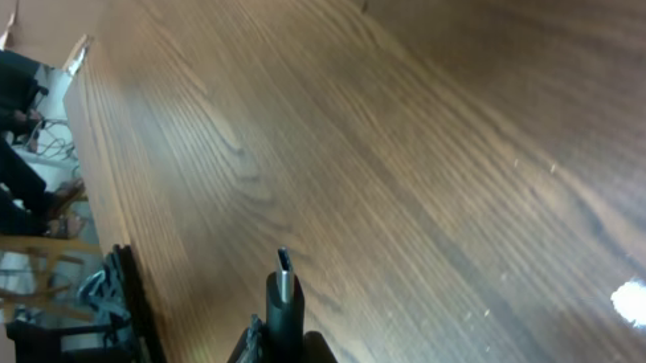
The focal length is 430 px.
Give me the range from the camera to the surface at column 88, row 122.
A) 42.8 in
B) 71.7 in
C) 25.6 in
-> C) 25.6 in
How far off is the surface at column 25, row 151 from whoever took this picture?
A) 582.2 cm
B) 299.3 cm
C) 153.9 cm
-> B) 299.3 cm
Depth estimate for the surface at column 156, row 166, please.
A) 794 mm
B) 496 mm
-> B) 496 mm
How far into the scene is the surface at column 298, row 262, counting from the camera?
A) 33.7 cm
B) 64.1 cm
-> A) 33.7 cm
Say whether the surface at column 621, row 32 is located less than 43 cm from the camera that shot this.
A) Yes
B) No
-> A) Yes
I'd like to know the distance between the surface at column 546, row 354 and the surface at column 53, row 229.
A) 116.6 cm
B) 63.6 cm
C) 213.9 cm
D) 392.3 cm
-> C) 213.9 cm
